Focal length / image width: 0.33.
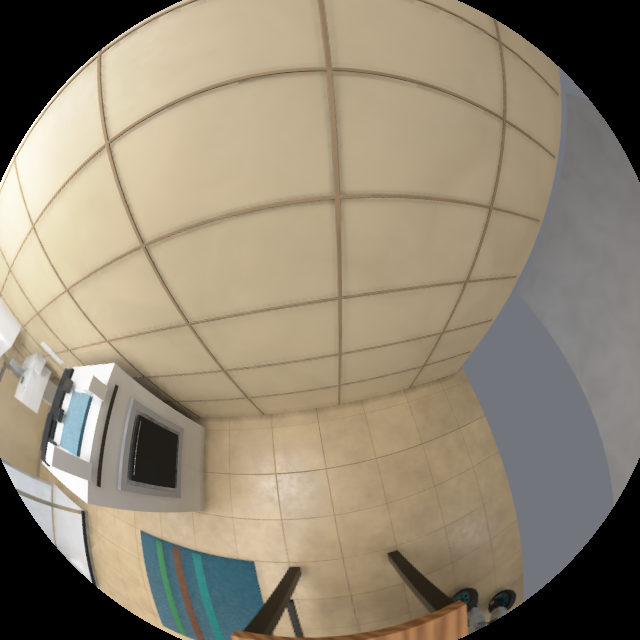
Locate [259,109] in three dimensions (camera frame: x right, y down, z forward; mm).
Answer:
(-114, -398, 241)

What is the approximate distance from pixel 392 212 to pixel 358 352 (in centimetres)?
57.5

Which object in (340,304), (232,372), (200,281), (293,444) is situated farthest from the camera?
(293,444)

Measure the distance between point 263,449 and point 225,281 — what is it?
42.22 inches

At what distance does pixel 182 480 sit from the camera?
0.737m

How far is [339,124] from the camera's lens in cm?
28.6

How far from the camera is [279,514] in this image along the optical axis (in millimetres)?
805

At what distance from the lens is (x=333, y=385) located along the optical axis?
105.6 centimetres

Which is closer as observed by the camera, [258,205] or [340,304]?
[258,205]

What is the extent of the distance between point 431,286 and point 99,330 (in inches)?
51.83

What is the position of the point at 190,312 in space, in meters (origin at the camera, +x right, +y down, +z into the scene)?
(-0.405, -0.023, 0.570)

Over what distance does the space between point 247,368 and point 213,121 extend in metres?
0.833

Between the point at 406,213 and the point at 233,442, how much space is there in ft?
4.836

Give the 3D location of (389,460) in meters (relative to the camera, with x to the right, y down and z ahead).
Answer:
(0.408, 0.824, 0.994)

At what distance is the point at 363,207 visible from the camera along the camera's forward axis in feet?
1.416

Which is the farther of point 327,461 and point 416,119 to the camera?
point 327,461

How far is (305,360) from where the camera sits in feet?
2.736

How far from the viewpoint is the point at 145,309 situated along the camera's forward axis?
0.522 meters

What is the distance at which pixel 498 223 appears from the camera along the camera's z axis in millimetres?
473

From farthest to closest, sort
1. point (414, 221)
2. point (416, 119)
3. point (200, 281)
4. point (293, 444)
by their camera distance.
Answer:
point (293, 444)
point (200, 281)
point (414, 221)
point (416, 119)

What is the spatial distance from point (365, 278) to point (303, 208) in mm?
269

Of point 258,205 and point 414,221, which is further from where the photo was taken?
point 414,221

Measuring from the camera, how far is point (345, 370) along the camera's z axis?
956 mm
